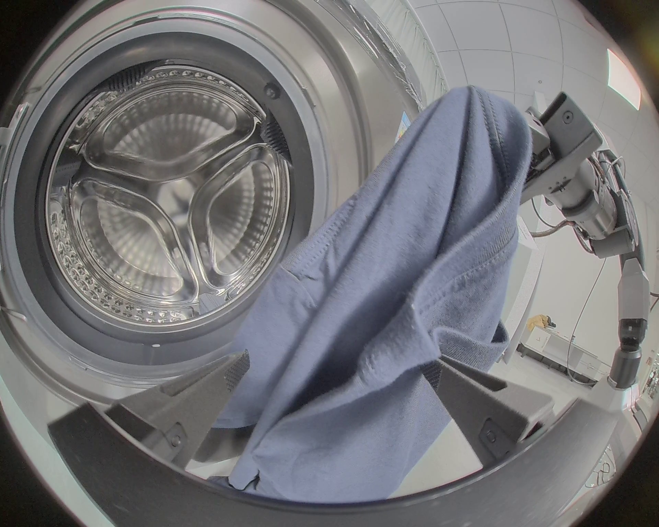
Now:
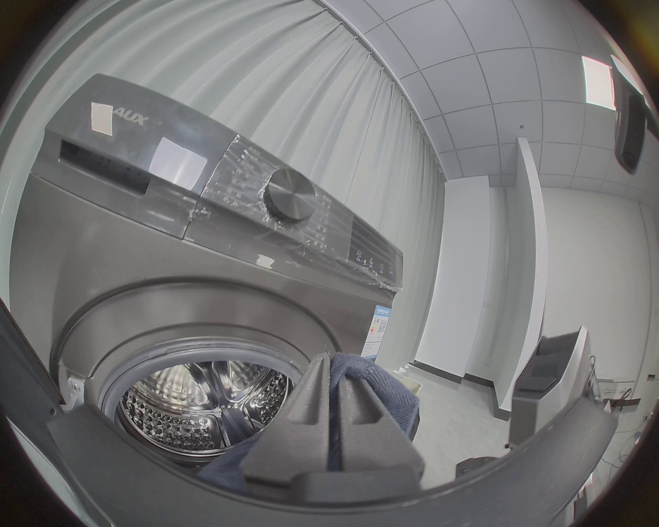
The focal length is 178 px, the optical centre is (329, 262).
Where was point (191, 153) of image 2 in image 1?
out of view
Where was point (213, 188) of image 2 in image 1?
out of view
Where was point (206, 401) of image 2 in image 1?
[179, 283]
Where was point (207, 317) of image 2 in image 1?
out of view
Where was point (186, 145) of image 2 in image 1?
out of view
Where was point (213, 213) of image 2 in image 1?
out of view
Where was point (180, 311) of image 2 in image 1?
out of view
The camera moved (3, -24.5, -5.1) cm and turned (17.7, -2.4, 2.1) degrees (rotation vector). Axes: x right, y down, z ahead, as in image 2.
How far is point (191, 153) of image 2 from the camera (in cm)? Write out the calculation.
In image 1: out of view, so can't triangulate
Depth ≈ 11.7 cm
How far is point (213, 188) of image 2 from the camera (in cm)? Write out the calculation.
In image 1: out of view, so can't triangulate
Depth ≈ 13.2 cm
